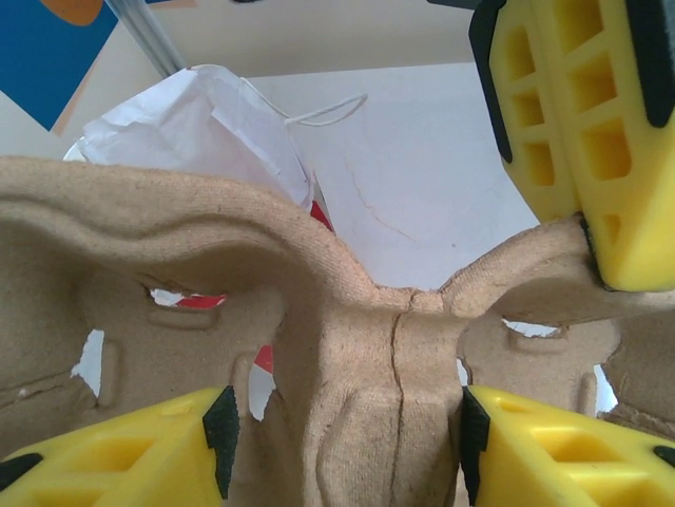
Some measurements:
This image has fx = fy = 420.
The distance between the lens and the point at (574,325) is 12.2 centimeters.
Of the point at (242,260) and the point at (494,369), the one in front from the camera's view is the point at (242,260).
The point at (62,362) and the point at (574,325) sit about 14.2 centimeters from each other.
